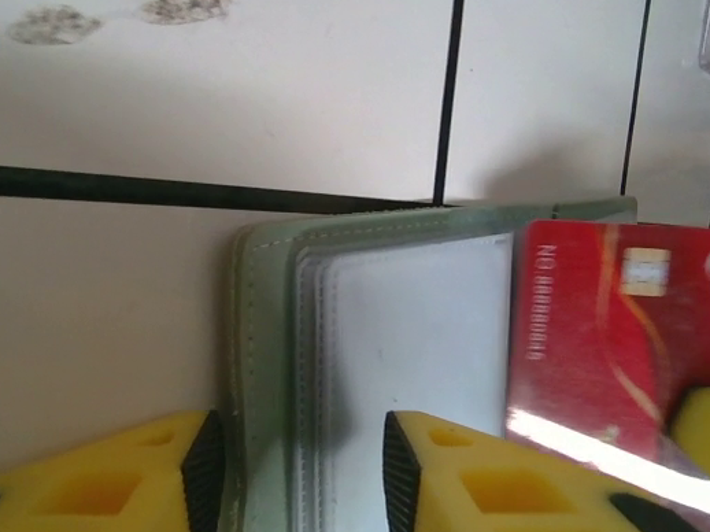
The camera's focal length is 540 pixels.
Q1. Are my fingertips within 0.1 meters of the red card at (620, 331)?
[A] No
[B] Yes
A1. B

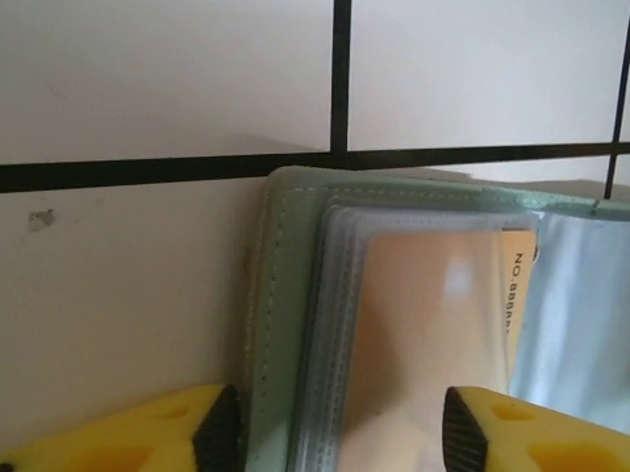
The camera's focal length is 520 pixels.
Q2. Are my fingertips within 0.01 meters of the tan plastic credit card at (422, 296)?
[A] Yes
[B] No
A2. B

